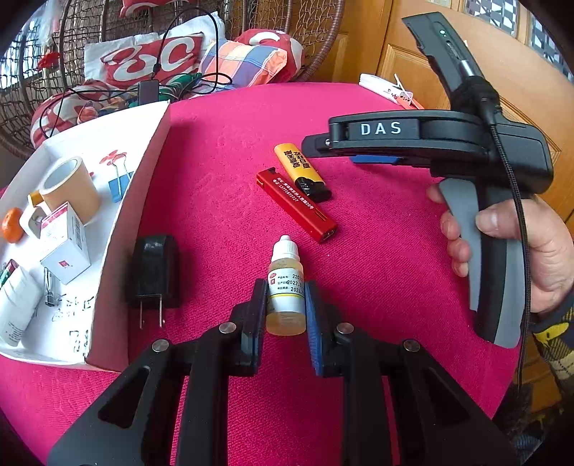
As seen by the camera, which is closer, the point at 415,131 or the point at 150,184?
the point at 415,131

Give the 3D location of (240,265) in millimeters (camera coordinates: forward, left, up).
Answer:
(136, 27, -19)

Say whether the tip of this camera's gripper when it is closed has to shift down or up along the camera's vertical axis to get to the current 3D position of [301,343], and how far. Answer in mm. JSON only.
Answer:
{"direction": "down", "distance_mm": 24}

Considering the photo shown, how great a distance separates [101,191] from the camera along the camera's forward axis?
0.527 feet

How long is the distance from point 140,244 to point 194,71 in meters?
0.73

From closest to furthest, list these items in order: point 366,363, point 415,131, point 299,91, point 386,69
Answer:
point 366,363 < point 415,131 < point 299,91 < point 386,69

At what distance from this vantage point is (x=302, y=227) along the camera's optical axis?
0.16m

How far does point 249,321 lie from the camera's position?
0.08m

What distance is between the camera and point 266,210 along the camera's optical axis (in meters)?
0.17

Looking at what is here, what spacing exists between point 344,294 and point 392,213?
96 millimetres

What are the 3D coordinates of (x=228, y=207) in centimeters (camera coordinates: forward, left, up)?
(16.5, 4.3, 2.1)

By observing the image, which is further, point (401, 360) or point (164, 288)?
point (164, 288)

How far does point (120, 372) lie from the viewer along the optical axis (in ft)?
0.24

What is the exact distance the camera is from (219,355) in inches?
2.44

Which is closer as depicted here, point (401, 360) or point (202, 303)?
point (401, 360)

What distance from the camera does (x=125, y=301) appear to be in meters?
0.10

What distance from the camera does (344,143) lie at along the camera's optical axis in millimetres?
108

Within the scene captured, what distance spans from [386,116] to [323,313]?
0.315ft

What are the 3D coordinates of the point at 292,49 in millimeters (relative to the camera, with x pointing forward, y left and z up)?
(358, -18, 408)

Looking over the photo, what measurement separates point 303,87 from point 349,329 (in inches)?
18.52

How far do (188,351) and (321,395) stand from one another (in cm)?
7.2

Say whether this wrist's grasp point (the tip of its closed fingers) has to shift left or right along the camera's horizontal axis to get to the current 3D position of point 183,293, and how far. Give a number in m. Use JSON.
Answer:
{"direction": "left", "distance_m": 0.060}

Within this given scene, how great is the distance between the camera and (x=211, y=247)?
0.14 meters

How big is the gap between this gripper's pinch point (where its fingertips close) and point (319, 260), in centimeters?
3.3

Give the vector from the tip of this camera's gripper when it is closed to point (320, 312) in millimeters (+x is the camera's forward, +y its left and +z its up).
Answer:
(-43, -15, 3)

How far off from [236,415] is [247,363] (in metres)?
0.05

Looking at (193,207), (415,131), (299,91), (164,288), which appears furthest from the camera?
(299,91)
